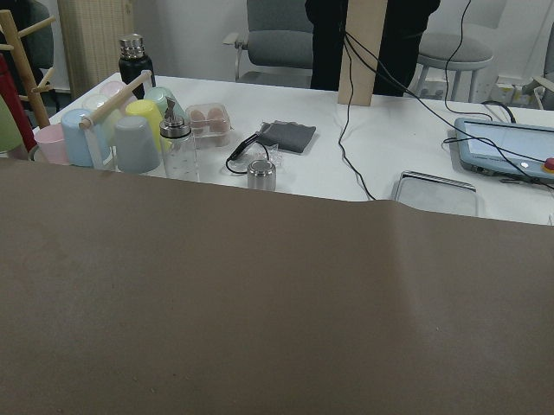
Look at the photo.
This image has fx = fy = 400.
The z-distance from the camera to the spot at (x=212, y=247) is 53cm.
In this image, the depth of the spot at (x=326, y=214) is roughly 59cm.
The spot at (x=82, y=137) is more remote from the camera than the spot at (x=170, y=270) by 18cm.
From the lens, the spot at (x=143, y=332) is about 43cm away.
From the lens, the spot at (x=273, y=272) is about 50cm away.
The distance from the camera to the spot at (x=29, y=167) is 67cm.
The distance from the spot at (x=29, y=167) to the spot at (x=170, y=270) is 36cm.
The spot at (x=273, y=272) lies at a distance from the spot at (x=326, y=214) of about 14cm.
